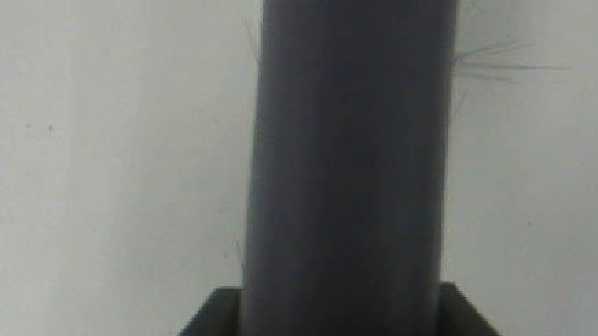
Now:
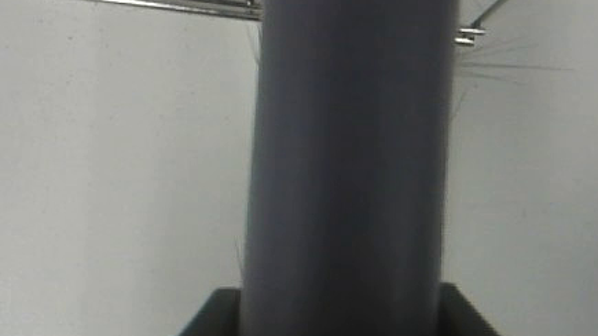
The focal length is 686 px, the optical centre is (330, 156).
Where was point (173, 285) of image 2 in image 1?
[236, 135]
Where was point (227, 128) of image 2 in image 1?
out of view
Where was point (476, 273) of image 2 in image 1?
[533, 143]
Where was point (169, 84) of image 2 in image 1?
out of view
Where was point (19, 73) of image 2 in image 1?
out of view
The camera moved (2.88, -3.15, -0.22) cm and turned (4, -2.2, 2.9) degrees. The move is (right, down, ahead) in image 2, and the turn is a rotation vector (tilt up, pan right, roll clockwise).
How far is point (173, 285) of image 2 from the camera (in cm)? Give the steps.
Same point in image 1: (236, 135)
Lens distortion: small
Corrected for the turn = (236, 135) rotated by (-4, 2.2, -2.9) degrees = (263, 187)
Parallax in y = 187 - 285 = -98 px
Pixels from centre = 187 - 156 = 31 px
Depth = (focal length * move down - pixels from centre * move ahead) / parallax = (686 * (-3.15) - 31 * (-0.22)) / (-98) = (-2160.9 - (-6.82)) / (-98) = -2154.08 / (-98) = 22.0 cm
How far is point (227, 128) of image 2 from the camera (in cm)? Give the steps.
Same point in image 1: out of view, so can't triangulate
Estimated depth: about 22.5 cm
